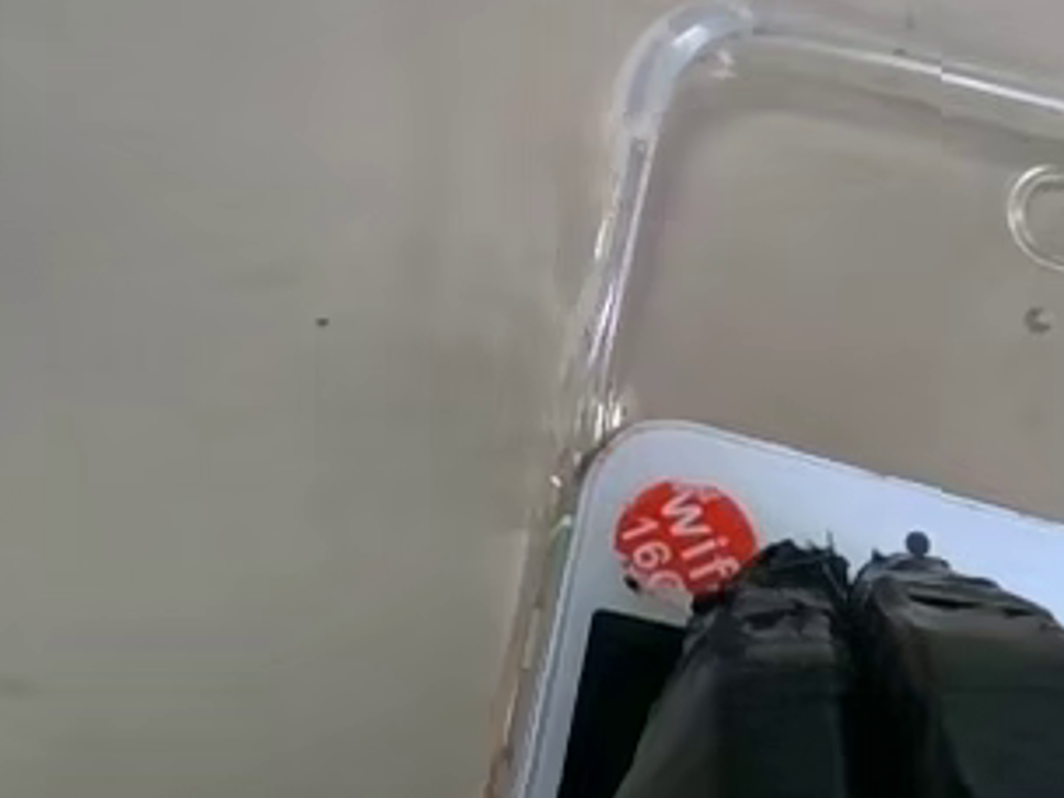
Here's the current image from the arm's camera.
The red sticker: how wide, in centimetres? 1.1 cm, roughly.
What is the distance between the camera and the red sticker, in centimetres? Around 10.6 cm.
